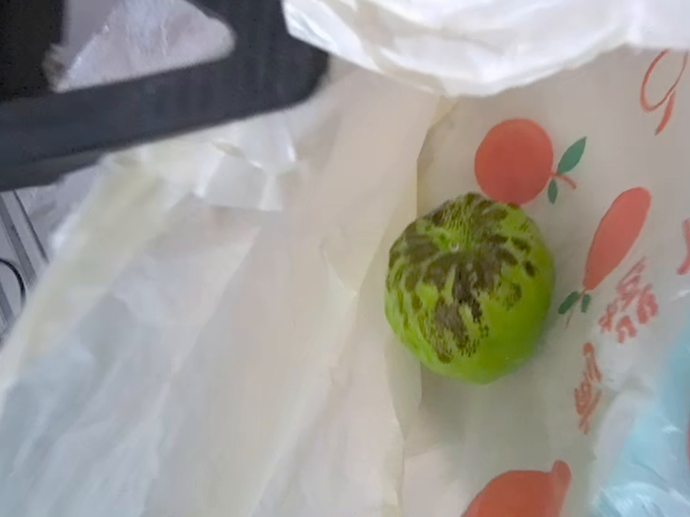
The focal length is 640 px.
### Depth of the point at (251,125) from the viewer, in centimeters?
13 cm.

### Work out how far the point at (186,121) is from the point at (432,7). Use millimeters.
56 mm.

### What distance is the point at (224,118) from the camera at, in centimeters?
13 cm.

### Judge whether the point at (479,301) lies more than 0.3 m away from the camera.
No.

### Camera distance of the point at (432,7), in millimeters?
92 mm.

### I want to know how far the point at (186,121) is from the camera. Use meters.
0.13 m.

